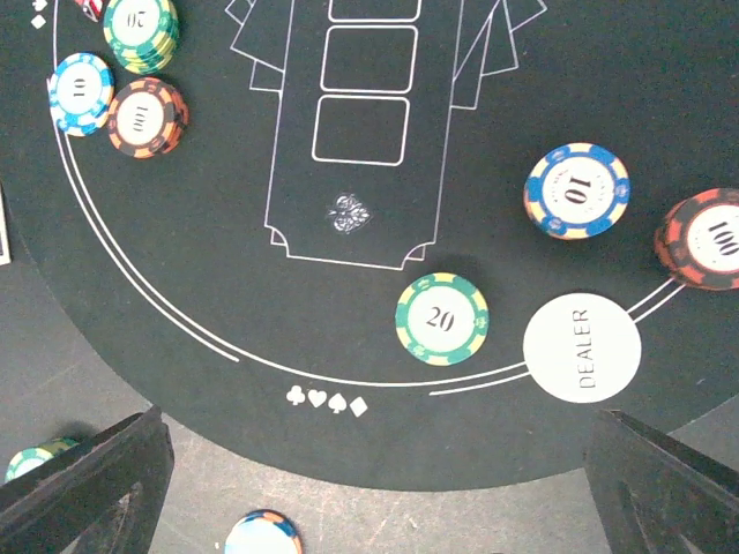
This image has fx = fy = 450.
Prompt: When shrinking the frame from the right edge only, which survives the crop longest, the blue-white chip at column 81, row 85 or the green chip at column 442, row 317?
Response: The blue-white chip

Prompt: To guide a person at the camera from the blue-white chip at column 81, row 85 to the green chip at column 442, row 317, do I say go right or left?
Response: Right

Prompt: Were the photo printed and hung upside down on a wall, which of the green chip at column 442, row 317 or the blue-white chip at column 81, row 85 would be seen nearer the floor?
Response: The blue-white chip

